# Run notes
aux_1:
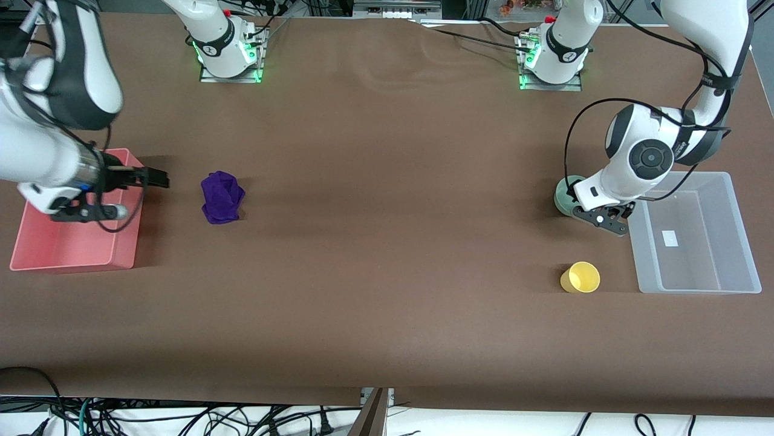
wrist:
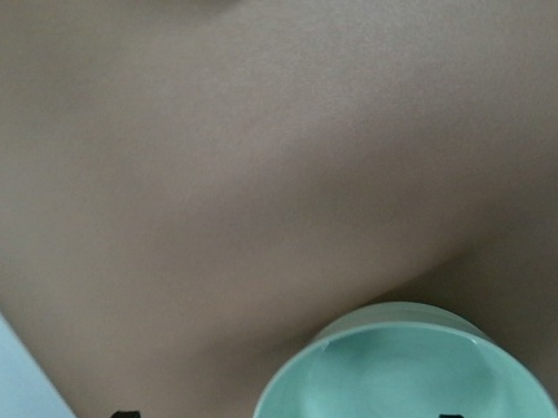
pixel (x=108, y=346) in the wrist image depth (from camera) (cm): 24.2
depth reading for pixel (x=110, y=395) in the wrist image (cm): 25.0
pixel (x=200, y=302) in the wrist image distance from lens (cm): 22.6
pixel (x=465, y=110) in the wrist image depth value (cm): 18.3
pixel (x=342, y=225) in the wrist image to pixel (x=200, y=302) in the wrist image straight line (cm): 7.4
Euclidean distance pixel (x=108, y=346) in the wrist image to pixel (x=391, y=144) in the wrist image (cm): 16.1
